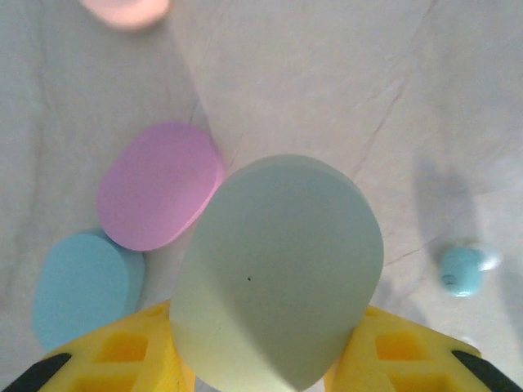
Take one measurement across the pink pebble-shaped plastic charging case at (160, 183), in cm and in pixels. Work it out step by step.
True size ≈ 5.9 cm
Endpoints: (111, 239), (205, 134)
Size in pixels = √((205 - 111)² + (239 - 134)²) = 141 px
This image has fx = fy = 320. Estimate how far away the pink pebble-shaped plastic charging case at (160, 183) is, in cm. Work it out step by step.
Distance from the camera = focal length × true size / size in pixels = 320 × 5.9 / 141 = 13.4 cm
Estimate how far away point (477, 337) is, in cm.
14.9
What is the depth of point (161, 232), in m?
0.132
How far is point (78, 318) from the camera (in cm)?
13.8
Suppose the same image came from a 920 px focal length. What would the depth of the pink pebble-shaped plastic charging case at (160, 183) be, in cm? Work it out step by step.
Distance from the camera = focal length × true size / size in pixels = 920 × 5.9 / 141 = 38.5 cm
